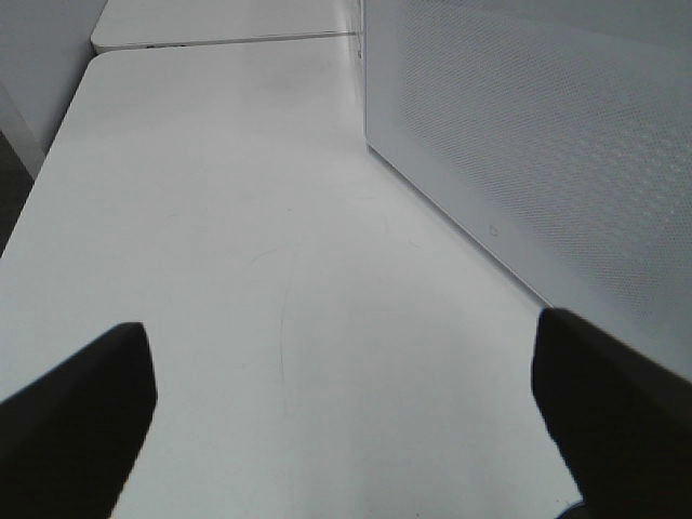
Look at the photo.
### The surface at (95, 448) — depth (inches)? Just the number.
4

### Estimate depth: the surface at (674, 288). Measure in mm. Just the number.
304

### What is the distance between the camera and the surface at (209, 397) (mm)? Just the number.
384

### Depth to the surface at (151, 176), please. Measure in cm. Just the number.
54

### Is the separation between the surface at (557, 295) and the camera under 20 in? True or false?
true

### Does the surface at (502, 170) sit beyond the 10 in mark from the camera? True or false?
true

